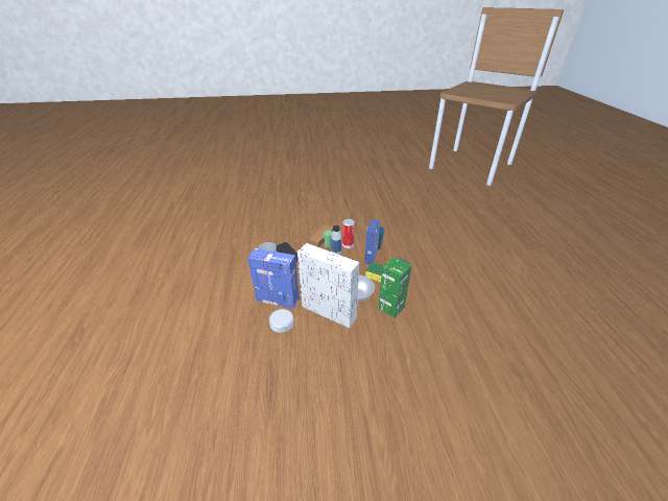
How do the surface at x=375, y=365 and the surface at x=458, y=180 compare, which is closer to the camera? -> Of the surface at x=375, y=365 and the surface at x=458, y=180, nearest the camera position is the surface at x=375, y=365.
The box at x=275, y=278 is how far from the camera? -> Seen from the camera, the box at x=275, y=278 lies at a depth of 1.22 meters.
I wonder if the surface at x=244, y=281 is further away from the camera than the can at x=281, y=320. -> yes
